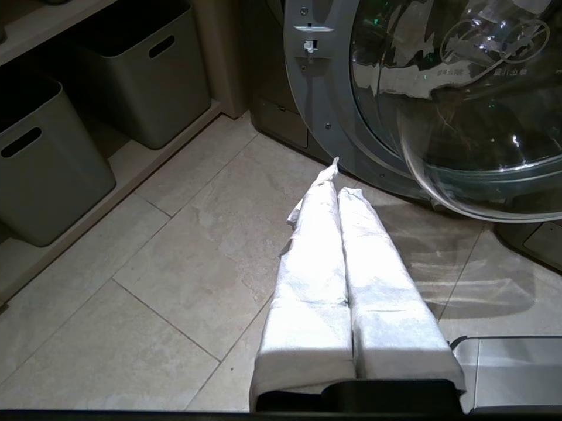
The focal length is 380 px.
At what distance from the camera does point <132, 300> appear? Depth: 36.1 inches.
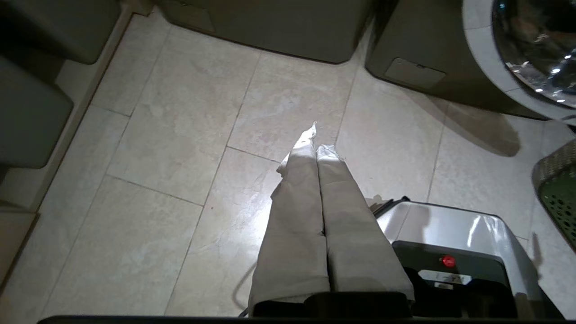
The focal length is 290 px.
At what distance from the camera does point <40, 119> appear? Depth: 33.8 inches.
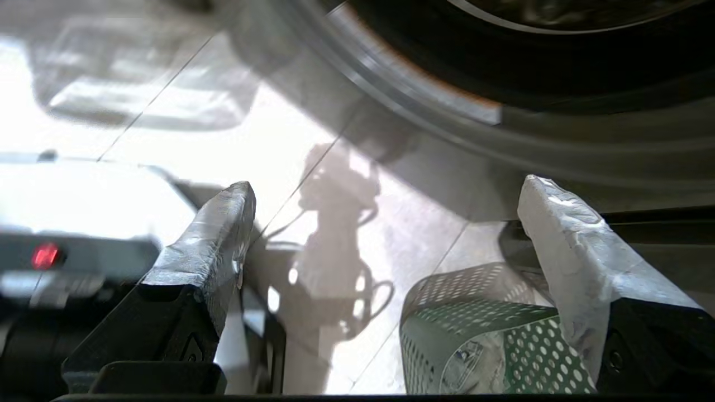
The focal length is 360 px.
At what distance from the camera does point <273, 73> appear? Depth: 30.4 inches.
